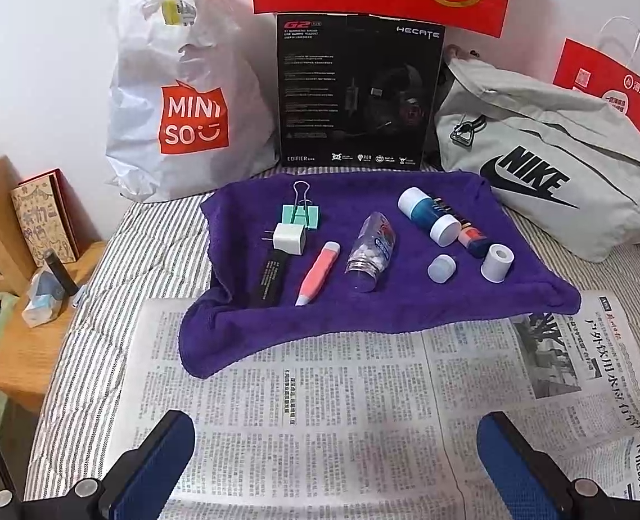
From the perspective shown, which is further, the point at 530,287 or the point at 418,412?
the point at 530,287

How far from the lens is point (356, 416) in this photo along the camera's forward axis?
0.246 meters

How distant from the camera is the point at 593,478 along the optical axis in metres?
0.177

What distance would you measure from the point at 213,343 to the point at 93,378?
139 mm

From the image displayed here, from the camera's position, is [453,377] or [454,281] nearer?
[453,377]

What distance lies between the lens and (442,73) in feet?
1.377

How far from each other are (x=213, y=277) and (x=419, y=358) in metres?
0.198

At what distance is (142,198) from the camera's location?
17.88 inches

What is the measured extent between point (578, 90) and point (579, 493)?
587 millimetres

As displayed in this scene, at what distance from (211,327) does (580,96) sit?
517 millimetres

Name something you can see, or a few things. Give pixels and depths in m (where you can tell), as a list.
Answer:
- black stick (273,276): 0.332 m
- white Miniso bag (184,94): 0.347 m
- wooden bedside shelf (15,331)
- clear bottle (373,251)
- pink pen (316,273): 0.333 m
- green binder clip (300,209): 0.395 m

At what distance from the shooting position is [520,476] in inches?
2.62

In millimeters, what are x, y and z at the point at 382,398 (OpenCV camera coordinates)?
(50, 110, 257)

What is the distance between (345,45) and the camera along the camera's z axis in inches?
15.00

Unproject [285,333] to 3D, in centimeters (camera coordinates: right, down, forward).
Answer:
(-2.9, 6.2, 28.7)

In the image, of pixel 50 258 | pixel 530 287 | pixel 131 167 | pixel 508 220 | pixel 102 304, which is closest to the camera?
pixel 530 287

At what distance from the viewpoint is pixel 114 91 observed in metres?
0.350

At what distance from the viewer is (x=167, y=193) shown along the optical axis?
447 mm
